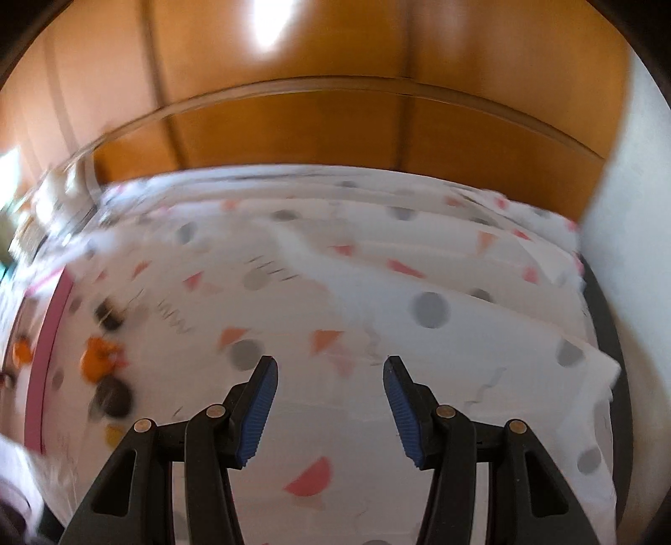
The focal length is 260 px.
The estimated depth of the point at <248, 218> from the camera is 29.0 centimetres.
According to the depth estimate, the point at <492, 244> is 24.8 centimetres from the camera.
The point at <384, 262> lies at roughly 25.5 centimetres from the camera.
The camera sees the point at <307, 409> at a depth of 18.0 centimetres.
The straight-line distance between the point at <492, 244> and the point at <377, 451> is 24.4 centimetres.
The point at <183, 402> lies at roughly 18.0 centimetres from the camera.
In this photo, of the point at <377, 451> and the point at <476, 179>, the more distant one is the point at <476, 179>.
